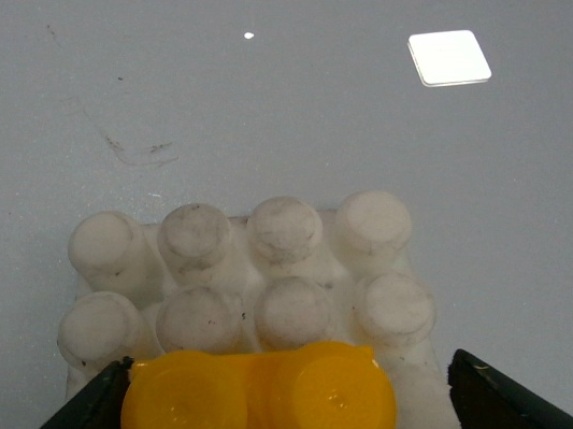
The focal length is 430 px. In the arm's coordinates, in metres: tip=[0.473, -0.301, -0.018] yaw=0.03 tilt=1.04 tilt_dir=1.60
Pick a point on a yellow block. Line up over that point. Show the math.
Yellow block: at (260, 413)
Going straight down, the gripper lands at: (276, 354)
Offset right in the picture ≈ -0.003 m
Offset up in the picture ≈ -0.014 m
Picture right, in the arm's axes = (cos(yaw), sin(yaw)) = (cos(0.03), sin(0.03)) = (1.000, 0.030)
Picture up, in the arm's axes = (-sin(yaw), cos(yaw)) = (-0.030, 1.000)
Move = offset right * picture right + offset up * picture up = -0.003 * (1.000, 0.030) + (-0.014) * (-0.030, 1.000) = (-0.003, -0.014) m
Target = tip + move = (0.473, -0.301) + (-0.003, -0.014) = (0.470, -0.315) m
Distance to move = sqrt((-0.003)^2 + (-0.014)^2) = 0.014 m
Lined up before the move (within 0.02 m)? 0.014 < 0.02, so yes
